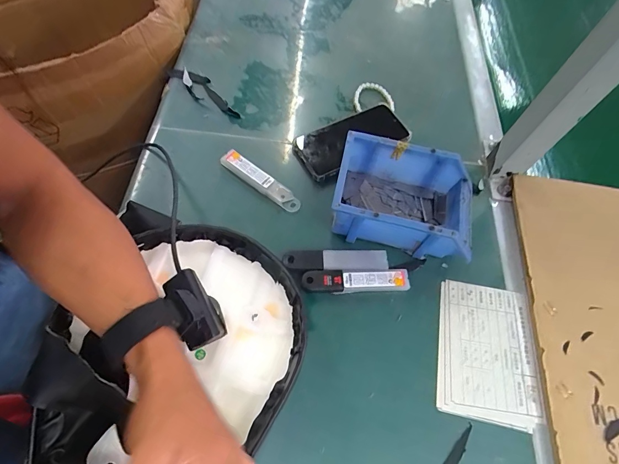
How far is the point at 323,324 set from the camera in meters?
0.40

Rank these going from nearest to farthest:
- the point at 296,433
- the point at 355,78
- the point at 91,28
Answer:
the point at 296,433
the point at 355,78
the point at 91,28

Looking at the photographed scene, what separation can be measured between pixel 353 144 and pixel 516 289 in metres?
0.28

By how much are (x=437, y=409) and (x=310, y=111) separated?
44.9cm

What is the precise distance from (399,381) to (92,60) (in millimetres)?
590

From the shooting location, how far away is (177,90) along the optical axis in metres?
0.56

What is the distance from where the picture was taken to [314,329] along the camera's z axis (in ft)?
1.31

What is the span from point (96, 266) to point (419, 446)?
34.5 centimetres

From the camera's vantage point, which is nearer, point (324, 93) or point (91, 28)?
point (324, 93)

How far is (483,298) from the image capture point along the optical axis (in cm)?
43.4

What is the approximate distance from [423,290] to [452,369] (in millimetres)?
92

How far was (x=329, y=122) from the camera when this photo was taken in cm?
54.3

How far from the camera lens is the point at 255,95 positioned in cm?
55.9

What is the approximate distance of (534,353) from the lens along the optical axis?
0.40 m

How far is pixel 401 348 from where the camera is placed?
0.40 meters

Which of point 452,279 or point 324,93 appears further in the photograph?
point 324,93

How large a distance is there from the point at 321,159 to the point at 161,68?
1.076ft

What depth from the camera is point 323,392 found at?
1.226 ft

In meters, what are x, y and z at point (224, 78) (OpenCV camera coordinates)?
(-0.138, -0.250, 0.574)

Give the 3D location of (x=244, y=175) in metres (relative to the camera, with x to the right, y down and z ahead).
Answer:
(-0.088, -0.077, 0.478)

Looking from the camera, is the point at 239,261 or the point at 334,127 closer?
the point at 239,261

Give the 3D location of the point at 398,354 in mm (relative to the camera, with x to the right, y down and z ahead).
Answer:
(100, 137, 395)

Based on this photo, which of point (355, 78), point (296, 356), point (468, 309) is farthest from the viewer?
point (355, 78)
